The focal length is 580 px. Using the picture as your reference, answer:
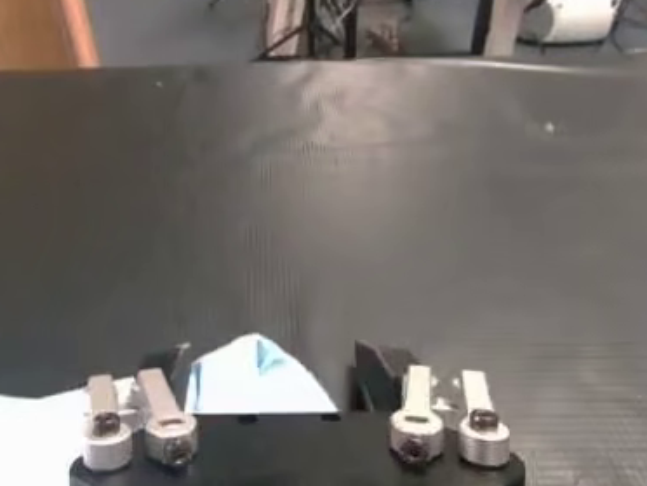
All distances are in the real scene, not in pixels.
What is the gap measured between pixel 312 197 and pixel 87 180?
13.9 cm

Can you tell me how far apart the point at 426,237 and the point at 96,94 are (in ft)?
0.934

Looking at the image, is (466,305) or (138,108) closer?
(466,305)

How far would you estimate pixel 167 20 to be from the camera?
2955 mm

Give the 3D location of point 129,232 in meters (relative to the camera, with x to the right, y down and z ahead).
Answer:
(-0.106, -0.006, 0.301)

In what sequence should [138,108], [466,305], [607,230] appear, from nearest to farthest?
[466,305] → [607,230] → [138,108]

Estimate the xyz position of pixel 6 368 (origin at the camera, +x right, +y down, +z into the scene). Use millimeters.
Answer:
(-136, 54, 231)

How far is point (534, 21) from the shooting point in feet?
8.187

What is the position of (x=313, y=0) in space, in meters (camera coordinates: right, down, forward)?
(-0.038, -0.870, 2.040)

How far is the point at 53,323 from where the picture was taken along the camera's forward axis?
25.1 centimetres

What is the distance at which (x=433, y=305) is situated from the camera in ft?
0.876

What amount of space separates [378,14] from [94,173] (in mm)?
2882

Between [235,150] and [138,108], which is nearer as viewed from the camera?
[235,150]

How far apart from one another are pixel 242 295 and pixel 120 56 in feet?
8.703

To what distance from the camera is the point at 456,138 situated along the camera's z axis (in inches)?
14.90

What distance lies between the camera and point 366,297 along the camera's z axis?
0.270 meters

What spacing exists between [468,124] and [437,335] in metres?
0.187

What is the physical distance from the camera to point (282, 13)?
234.1 cm

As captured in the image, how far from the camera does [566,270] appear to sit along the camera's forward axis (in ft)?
0.940

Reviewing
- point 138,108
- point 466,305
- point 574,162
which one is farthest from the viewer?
point 138,108

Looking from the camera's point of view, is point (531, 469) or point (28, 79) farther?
point (28, 79)

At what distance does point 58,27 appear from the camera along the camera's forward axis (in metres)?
1.725

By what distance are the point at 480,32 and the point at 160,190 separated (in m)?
2.096
